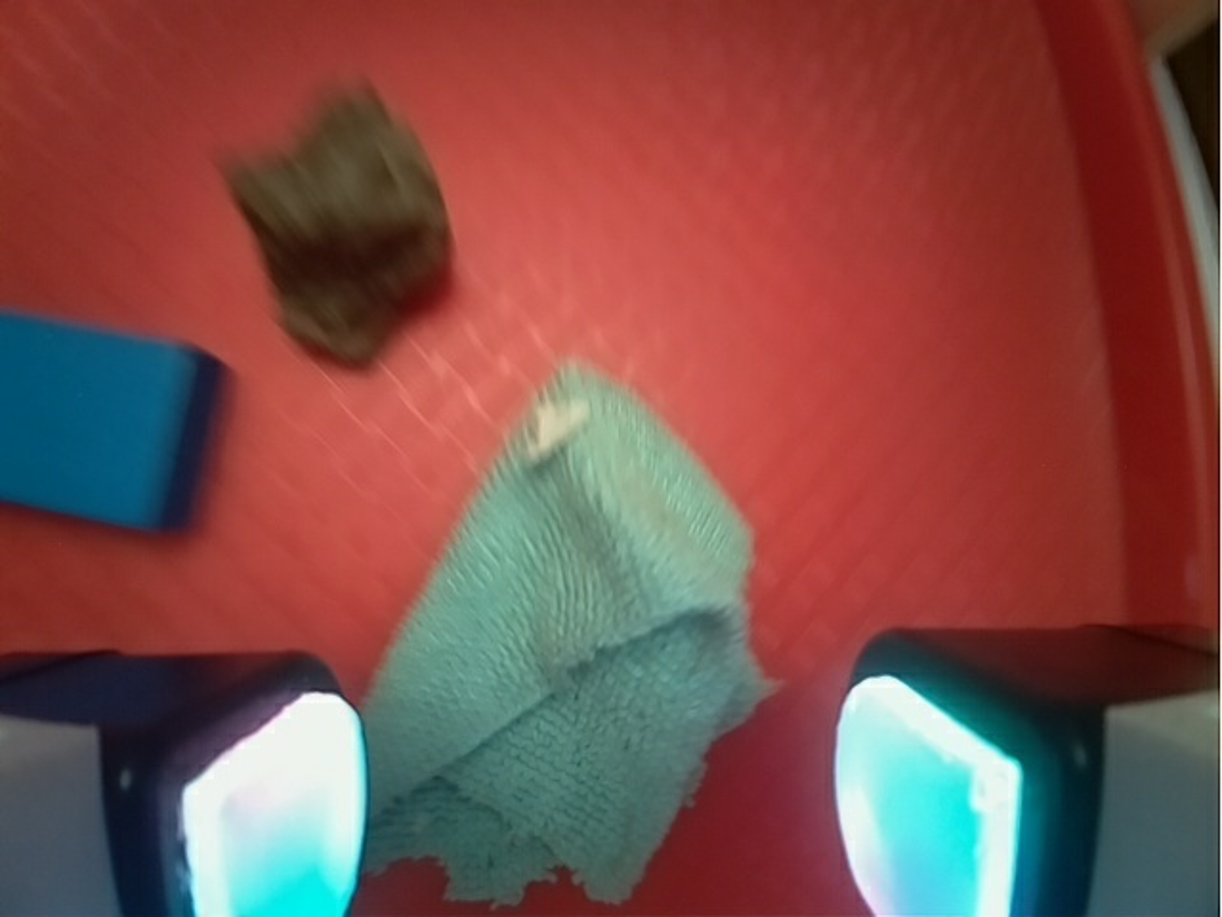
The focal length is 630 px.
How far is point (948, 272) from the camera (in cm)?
12.7
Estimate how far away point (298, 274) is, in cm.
9.0
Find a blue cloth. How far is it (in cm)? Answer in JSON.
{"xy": [573, 652], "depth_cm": 9.6}
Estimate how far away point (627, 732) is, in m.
0.101
